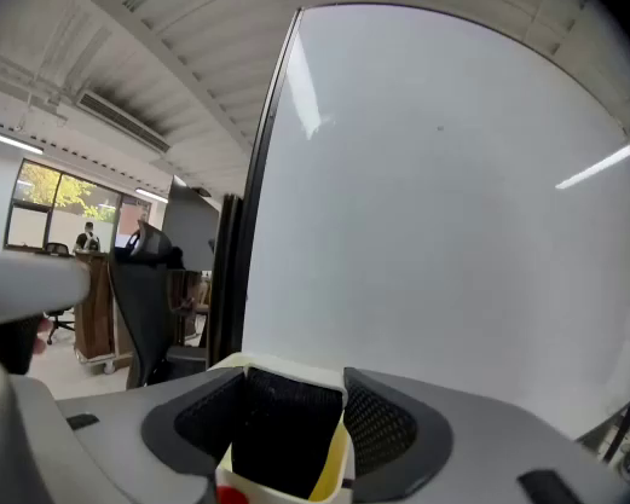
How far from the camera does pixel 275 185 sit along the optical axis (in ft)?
0.606

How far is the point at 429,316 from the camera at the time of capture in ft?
0.467

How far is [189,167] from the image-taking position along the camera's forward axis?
3106 mm

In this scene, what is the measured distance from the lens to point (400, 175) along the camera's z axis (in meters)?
0.165

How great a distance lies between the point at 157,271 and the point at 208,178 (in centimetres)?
372.4

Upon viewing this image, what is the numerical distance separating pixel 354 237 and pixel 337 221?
21 mm

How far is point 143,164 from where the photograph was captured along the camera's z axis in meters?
2.561

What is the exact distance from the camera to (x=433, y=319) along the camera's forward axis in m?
0.141

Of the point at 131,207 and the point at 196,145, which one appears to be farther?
the point at 131,207

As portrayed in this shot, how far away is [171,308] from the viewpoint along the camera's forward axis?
2.704 feet

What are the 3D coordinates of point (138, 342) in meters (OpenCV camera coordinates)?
(-0.709, 0.359, 0.483)

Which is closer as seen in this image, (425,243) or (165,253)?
(425,243)

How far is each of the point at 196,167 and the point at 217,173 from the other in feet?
1.464

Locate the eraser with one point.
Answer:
(285, 436)

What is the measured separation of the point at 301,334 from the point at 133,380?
916mm

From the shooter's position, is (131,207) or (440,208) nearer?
(440,208)

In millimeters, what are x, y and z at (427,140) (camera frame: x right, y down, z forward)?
(119, -116, 166)

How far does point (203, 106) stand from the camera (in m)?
1.708
